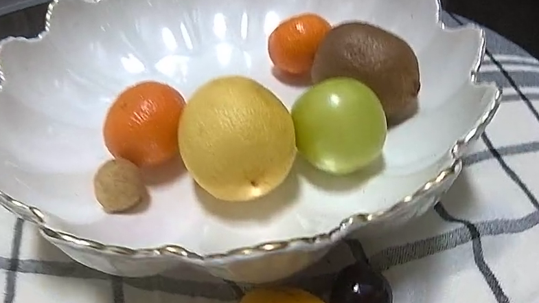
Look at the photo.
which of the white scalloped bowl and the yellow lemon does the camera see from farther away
the white scalloped bowl
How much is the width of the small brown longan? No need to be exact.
24 millimeters
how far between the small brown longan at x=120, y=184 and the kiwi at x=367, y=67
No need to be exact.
139 millimeters
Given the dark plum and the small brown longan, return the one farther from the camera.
the small brown longan
